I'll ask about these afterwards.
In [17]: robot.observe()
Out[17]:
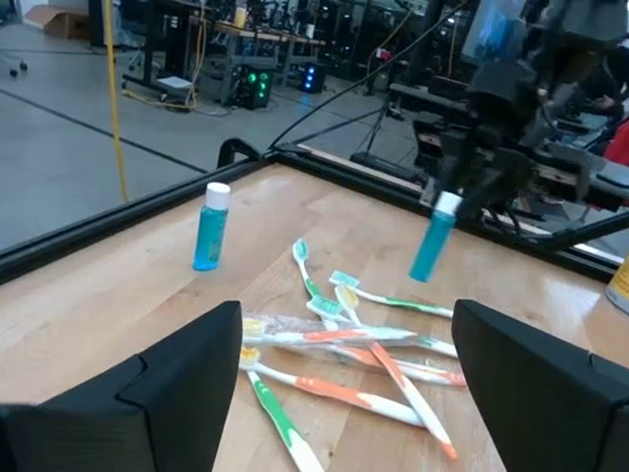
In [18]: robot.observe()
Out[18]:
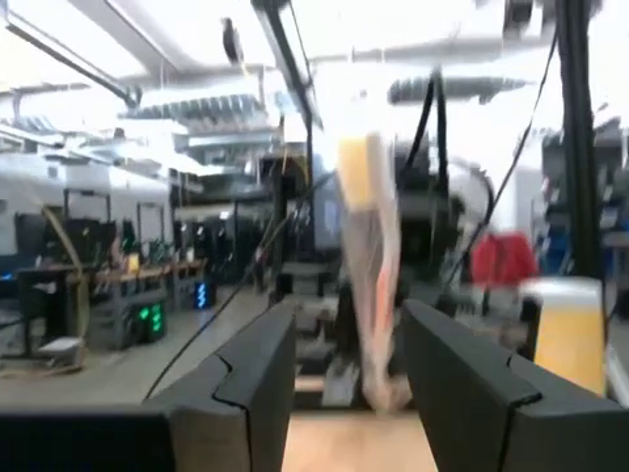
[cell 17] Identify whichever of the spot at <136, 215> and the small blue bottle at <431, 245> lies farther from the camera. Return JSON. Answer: {"answer": "spot at <136, 215>"}
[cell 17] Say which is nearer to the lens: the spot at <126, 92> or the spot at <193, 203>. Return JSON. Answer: {"answer": "spot at <193, 203>"}
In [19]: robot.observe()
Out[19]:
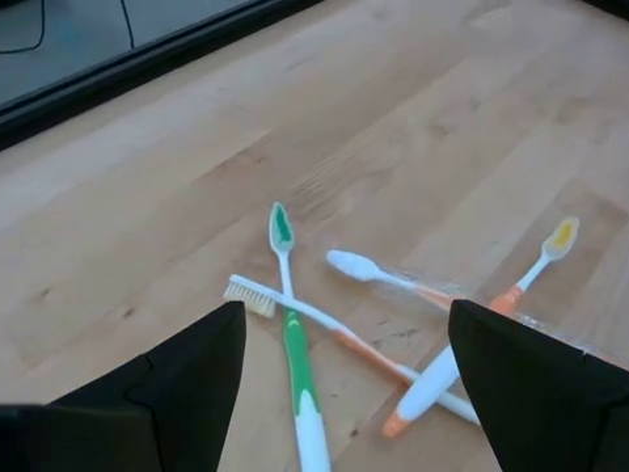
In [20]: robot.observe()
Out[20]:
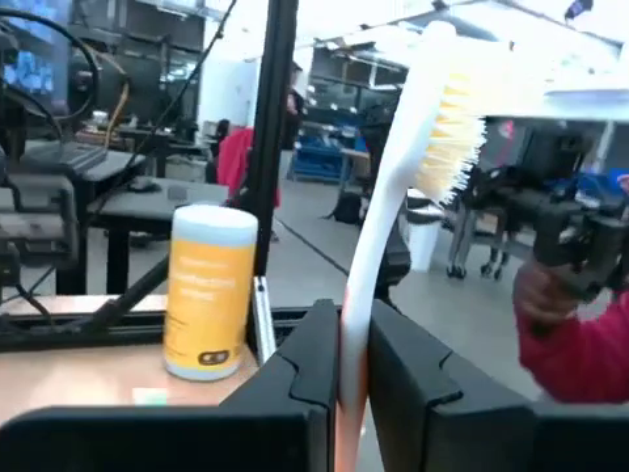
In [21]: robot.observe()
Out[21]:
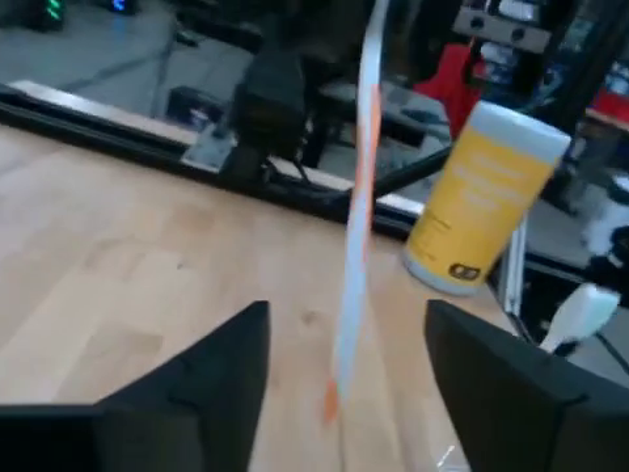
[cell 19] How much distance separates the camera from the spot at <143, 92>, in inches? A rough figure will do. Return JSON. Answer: {"answer_in": 14}
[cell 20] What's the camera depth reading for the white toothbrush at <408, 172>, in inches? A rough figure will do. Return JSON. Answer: {"answer_in": 3}
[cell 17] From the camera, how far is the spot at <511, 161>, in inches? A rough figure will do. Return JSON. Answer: {"answer_in": 16}
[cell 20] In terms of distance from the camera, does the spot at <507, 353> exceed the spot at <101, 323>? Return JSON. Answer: {"answer": true}
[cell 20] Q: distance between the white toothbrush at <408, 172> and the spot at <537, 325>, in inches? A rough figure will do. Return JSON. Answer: {"answer_in": 23}
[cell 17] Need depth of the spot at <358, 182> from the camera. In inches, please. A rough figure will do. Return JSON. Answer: {"answer_in": 31}
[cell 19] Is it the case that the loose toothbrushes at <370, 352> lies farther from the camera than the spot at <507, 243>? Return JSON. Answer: {"answer": false}
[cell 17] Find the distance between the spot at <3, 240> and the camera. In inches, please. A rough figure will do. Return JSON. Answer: {"answer_in": 70}
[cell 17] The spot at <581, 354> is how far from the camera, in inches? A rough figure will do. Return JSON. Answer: {"answer_in": 3}
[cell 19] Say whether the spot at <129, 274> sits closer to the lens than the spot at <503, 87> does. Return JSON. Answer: {"answer": true}
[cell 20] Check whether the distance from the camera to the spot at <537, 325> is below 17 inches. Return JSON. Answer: {"answer": false}
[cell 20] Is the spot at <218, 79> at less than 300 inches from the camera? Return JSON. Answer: {"answer": true}
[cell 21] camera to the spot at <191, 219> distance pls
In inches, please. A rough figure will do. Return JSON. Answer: {"answer_in": 19}
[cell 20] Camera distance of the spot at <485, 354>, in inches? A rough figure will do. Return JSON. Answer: {"answer_in": 103}
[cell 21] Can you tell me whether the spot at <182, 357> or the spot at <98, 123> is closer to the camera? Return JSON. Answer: {"answer": "spot at <182, 357>"}
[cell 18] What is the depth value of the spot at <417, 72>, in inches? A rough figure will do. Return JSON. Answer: {"answer_in": 169}
